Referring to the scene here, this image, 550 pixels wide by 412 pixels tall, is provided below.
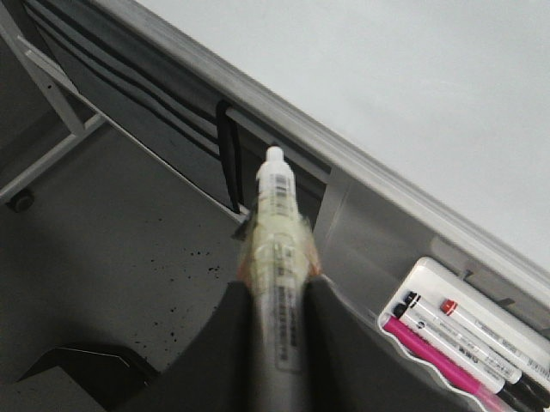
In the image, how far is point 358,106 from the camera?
10.72 inches

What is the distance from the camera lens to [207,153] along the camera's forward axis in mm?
539

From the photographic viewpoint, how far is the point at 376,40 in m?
0.253

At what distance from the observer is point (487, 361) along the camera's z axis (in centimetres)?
36.8

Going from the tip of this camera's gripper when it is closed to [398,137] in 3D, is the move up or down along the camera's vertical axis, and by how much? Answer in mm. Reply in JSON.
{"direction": "up", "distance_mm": 69}

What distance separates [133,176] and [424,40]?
41.39 inches

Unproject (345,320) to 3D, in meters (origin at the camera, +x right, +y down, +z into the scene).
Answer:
(0.014, 0.026, 0.090)

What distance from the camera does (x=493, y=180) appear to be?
0.807 ft

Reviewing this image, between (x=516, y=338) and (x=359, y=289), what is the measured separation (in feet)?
0.758

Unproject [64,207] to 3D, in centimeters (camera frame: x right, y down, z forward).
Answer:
(-57.3, 2.8, 113.3)

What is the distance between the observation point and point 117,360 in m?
0.895

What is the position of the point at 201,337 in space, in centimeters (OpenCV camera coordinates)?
(-1.5, 2.8, 8.4)

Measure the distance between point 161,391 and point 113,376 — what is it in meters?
0.930

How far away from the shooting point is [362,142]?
0.918 ft

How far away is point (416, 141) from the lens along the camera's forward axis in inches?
10.28

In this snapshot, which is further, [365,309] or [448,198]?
[365,309]

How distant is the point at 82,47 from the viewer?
551 millimetres

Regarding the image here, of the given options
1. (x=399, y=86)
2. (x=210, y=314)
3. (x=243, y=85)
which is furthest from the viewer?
(x=210, y=314)

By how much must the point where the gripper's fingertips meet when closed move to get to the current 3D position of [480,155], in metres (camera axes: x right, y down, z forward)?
(0.116, -0.056, 0.127)

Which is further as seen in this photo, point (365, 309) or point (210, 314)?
point (210, 314)

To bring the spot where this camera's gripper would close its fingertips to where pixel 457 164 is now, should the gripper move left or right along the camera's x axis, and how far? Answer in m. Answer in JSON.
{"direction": "right", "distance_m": 0.106}

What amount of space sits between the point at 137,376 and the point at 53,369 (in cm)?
16.4

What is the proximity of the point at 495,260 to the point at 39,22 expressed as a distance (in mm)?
650

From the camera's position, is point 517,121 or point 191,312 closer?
point 517,121

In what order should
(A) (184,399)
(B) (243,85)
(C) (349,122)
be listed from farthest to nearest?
(B) (243,85) → (C) (349,122) → (A) (184,399)

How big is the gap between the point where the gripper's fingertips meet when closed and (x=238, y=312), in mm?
26
